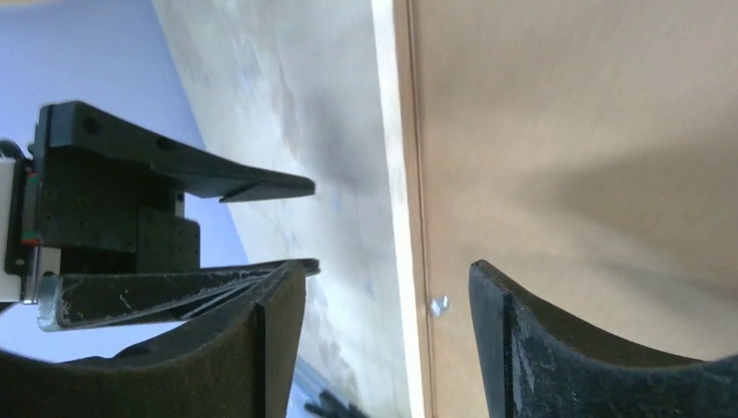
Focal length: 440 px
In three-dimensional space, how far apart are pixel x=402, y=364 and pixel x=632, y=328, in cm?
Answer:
20.9 centimeters
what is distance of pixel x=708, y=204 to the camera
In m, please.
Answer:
0.122 meters
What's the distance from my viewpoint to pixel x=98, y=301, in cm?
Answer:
18.4 centimeters
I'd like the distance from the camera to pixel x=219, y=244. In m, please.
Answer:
0.634 meters
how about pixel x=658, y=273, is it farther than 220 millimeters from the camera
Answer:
no
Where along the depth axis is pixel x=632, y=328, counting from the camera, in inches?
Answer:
6.2 inches
